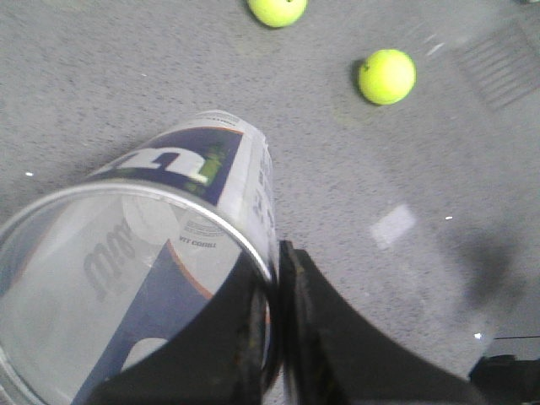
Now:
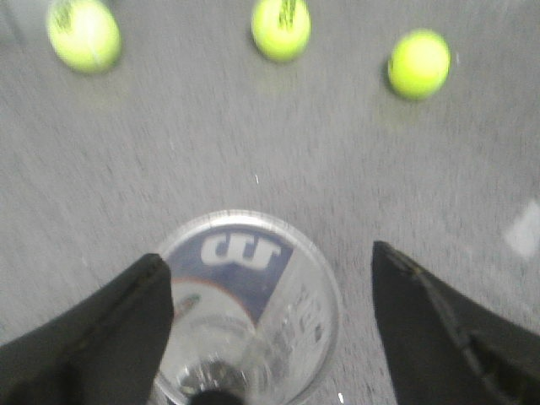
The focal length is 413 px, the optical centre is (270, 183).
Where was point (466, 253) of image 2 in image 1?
[385, 250]
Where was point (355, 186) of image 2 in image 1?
[310, 170]
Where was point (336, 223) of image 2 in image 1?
[288, 198]
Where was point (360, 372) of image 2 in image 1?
hidden
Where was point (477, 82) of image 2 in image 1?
[423, 105]
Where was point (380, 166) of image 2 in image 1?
[334, 157]
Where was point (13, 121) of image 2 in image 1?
out of view
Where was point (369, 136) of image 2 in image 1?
[330, 126]
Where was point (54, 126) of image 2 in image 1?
[15, 14]
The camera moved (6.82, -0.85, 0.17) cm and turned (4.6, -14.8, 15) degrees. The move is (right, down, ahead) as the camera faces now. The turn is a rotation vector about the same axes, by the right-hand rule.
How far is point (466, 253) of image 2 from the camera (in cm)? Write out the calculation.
In image 1: (385, 250)
Lens distortion: small
With the camera's turn undone = (385, 250) rotated by (-4.6, 14.8, -15) degrees = (534, 243)
Parallax in x = 534 - 466 = 68 px
Pixels from centre = 534 - 270 = 264 px
Depth = (focal length * move right - pixels from centre * move ahead) / parallax = (413 * 6.82 - 264 * 0.17) / 68 = (2816.66 - 44.88) / 68 = 2771.78 / 68 = 40.8 cm
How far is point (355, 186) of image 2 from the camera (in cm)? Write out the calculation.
In image 1: (310, 170)
Lens distortion: small
With the camera's turn undone = (310, 170) rotated by (-4.6, 14.8, -15) degrees = (421, 178)
Parallax in x = 421 - 355 = 66 px
Pixels from centre = 421 - 270 = 151 px
Depth = (focal length * move right - pixels from centre * move ahead) / parallax = (413 * 6.82 - 151 * 0.17) / 66 = (2816.66 - 25.67) / 66 = 2790.99 / 66 = 42.3 cm
